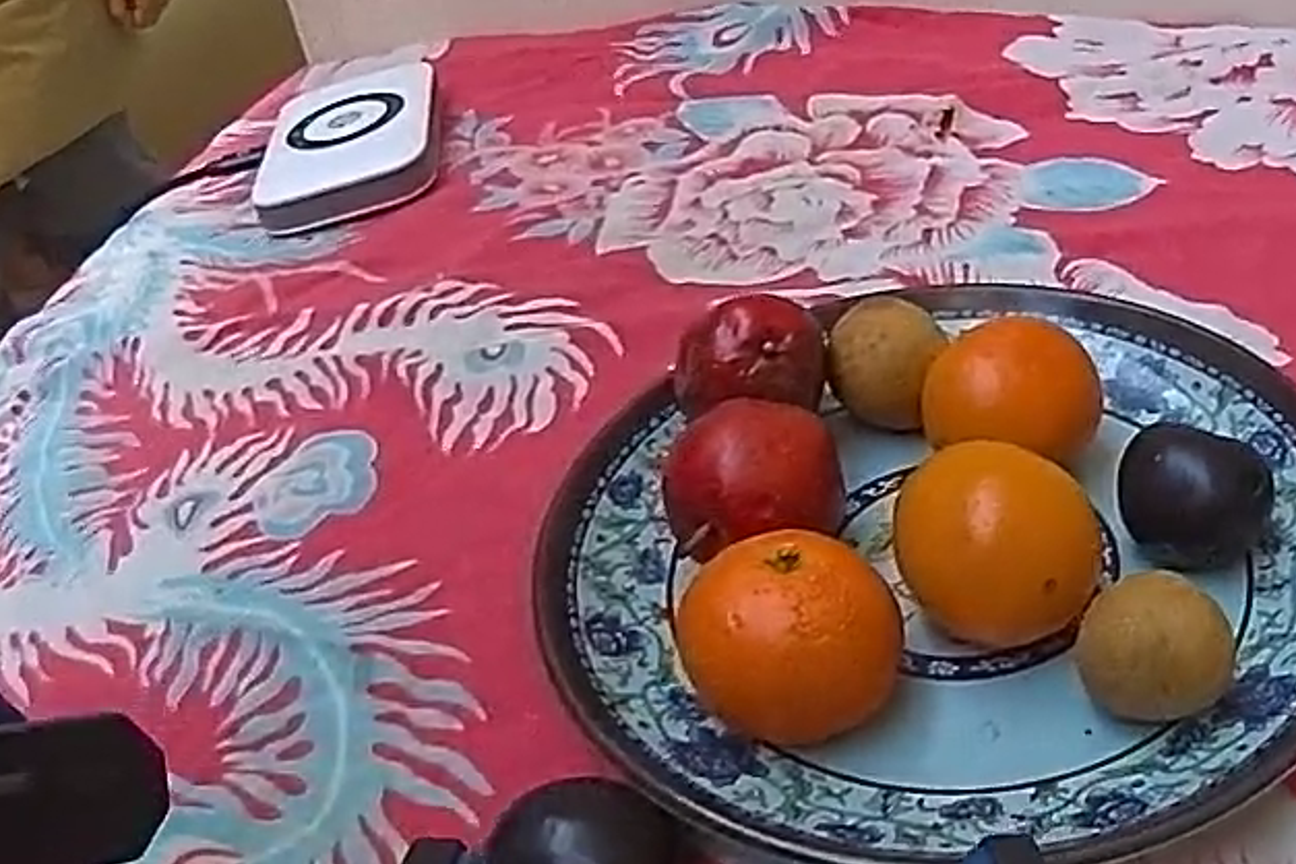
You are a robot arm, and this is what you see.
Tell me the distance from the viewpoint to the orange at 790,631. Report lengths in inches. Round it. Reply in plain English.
The orange at 790,631 sits 7 inches from the camera.
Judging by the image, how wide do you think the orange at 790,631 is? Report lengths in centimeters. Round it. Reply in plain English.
The orange at 790,631 has a width of 3 centimeters.
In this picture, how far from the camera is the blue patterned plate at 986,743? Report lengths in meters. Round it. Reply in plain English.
The range from the camera to the blue patterned plate at 986,743 is 0.19 meters.
